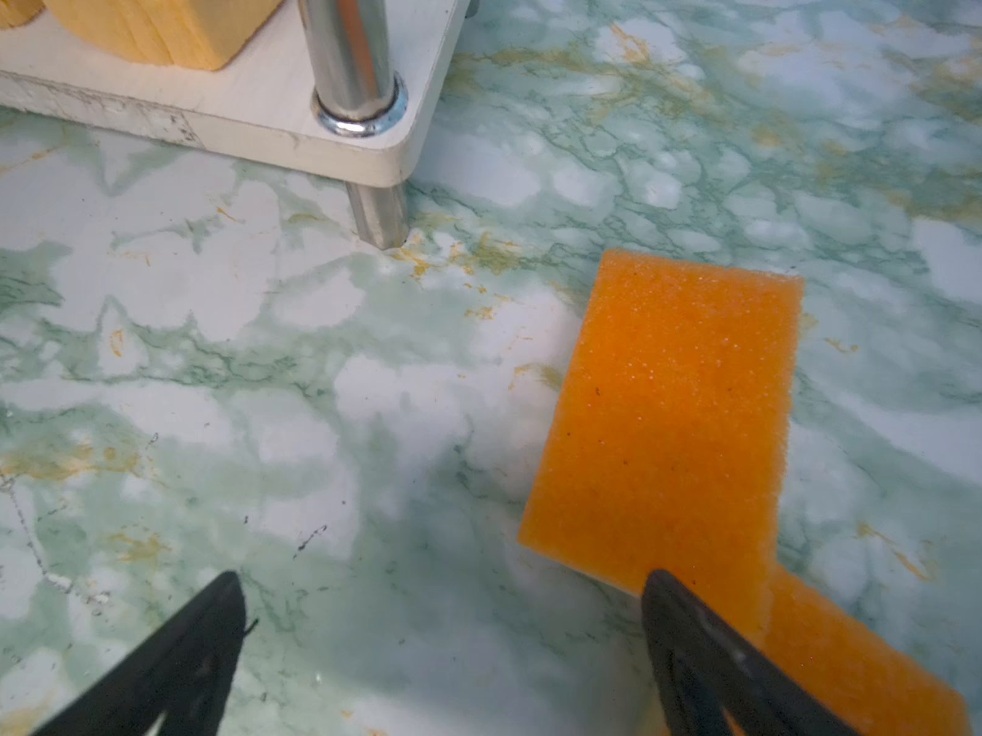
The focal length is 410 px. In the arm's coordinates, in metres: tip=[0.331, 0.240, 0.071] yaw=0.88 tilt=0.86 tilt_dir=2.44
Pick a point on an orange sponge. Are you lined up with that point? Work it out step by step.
Orange sponge: pixel (668, 433)
Where the gripper would land, going straight down: (436, 573)
Offset right in the picture: about 0.078 m
Offset up in the picture: about 0.041 m
Picture right, in the arm's axes = (cos(yaw), sin(yaw)) = (cos(0.88), sin(0.88)) = (0.637, 0.771)
Picture up, in the arm's axes = (-sin(yaw), cos(yaw)) = (-0.771, 0.637)
Move = offset right * picture right + offset up * picture up = 0.078 * (0.637, 0.771) + 0.041 * (-0.771, 0.637) = (0.018, 0.086) m
New position = tip + move = (0.331, 0.240) + (0.018, 0.086) = (0.349, 0.326) m
Length of the move = sqrt(0.018^2 + 0.086^2) = 0.088 m
Lined up (within 0.02 m)? 0.088 >= 0.02, so no
